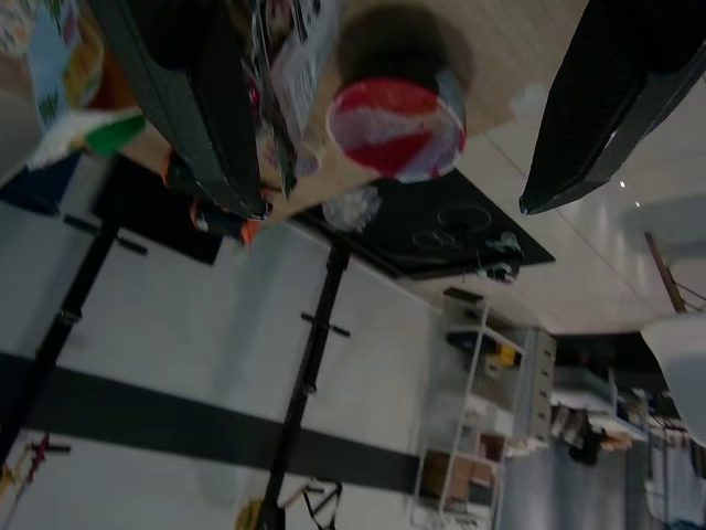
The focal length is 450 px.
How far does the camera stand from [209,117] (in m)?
0.070

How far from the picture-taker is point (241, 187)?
0.089 m

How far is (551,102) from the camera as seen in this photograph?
3.82 inches

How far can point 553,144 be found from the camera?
0.094 metres

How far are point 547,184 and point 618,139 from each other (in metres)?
0.022

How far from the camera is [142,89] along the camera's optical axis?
2.63 inches

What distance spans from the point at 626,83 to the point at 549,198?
0.031 meters

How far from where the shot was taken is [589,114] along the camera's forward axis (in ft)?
0.256

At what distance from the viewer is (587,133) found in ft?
0.258

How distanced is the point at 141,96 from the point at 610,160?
8.0cm

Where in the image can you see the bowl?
(398,128)

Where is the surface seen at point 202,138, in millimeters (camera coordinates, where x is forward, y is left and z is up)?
(73, 25, 20)

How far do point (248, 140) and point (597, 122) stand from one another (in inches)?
2.59

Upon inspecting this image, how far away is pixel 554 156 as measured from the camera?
9.3 centimetres

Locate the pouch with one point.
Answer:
[293,55]

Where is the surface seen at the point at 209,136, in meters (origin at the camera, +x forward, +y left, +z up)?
(0.073, 0.024, 0.020)
